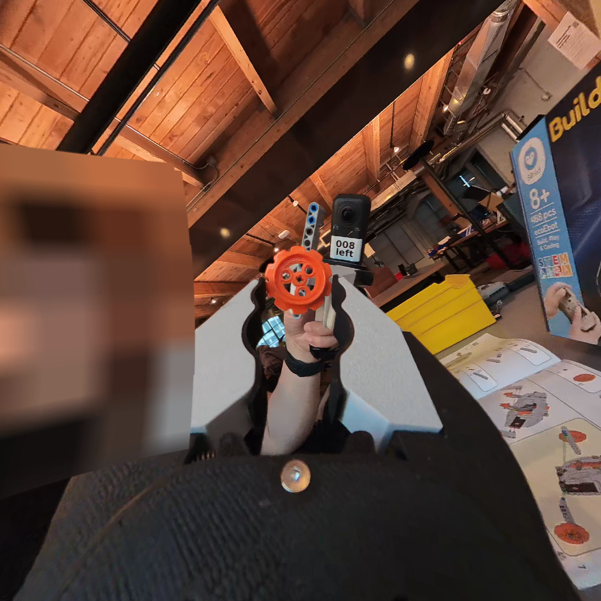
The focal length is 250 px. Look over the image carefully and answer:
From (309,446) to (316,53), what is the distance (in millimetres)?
3829

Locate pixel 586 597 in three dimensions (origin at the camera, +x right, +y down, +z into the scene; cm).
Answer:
(13.9, 14.4, 12.2)

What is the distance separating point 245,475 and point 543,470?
24.9cm

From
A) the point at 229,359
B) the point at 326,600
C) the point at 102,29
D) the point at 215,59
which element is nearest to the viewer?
the point at 326,600

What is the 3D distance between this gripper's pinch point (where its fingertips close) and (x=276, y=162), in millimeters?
3367

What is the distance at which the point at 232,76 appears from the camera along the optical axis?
258.1cm

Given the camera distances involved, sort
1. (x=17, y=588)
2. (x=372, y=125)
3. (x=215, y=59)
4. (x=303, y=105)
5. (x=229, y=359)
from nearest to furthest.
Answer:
1. (x=229, y=359)
2. (x=17, y=588)
3. (x=215, y=59)
4. (x=303, y=105)
5. (x=372, y=125)

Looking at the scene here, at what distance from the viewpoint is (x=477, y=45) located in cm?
339.2

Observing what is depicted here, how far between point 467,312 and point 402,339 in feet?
1.597

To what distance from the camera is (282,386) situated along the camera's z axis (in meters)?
0.397

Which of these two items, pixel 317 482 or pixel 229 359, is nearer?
pixel 317 482

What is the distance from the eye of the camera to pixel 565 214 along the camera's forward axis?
0.238 m

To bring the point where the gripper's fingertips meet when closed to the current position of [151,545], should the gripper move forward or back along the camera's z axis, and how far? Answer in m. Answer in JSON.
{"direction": "back", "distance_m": 0.111}

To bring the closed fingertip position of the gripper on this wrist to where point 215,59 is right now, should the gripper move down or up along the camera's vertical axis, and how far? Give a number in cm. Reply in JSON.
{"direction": "up", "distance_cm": 223.8}

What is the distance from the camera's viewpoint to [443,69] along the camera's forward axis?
3898 millimetres

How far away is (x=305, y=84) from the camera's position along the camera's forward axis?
2.877m

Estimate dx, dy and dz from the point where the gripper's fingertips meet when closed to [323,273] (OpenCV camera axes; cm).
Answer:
(1.5, -0.2, -1.2)

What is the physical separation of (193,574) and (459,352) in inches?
20.08

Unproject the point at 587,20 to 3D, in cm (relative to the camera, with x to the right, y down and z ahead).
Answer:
(241.8, -235.7, 212.5)

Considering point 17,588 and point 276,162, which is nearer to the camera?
point 17,588

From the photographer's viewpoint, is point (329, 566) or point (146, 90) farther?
point (146, 90)

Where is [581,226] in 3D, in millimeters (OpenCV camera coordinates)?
(249, -65, 223)

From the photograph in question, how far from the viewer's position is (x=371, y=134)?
4.497 m

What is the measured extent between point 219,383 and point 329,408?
0.114ft

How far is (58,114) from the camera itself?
2071 mm

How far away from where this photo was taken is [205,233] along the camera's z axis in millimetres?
3491

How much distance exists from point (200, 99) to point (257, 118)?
2.329 feet
